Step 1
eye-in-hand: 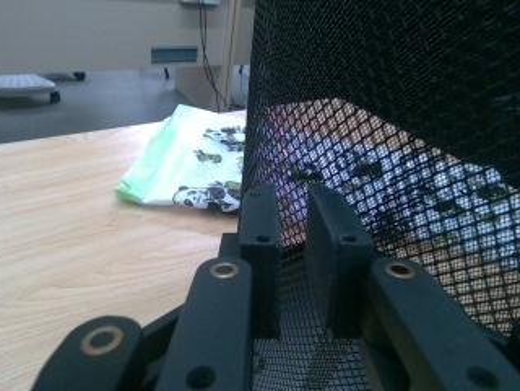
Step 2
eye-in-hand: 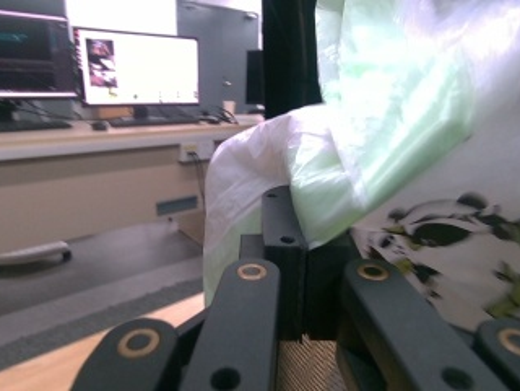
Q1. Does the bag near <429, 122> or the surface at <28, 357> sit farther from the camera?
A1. the surface at <28, 357>

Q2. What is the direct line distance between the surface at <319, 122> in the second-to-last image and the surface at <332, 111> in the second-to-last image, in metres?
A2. 0.008 metres

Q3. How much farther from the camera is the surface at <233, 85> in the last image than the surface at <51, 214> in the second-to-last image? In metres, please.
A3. 4.272 metres

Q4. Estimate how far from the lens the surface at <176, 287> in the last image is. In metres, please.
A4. 1.644 metres

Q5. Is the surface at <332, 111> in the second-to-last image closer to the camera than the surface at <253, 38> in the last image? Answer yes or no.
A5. yes

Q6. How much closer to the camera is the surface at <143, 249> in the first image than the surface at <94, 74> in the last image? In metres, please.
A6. 1.299 metres

